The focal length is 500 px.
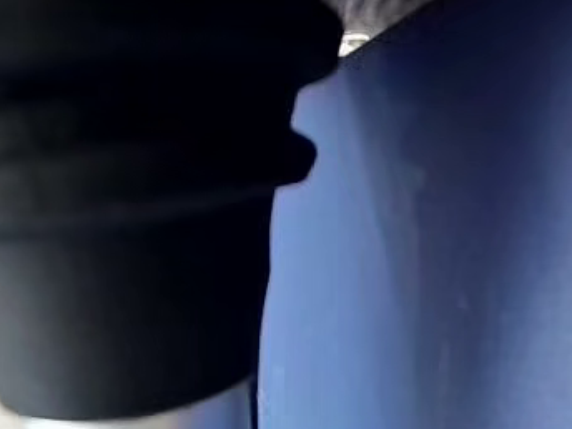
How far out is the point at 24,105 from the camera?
0.093 meters

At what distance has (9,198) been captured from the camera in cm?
9.7

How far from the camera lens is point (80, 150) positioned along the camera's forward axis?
9.7cm

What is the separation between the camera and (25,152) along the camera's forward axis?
0.095 m

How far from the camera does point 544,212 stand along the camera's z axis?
13.1 centimetres
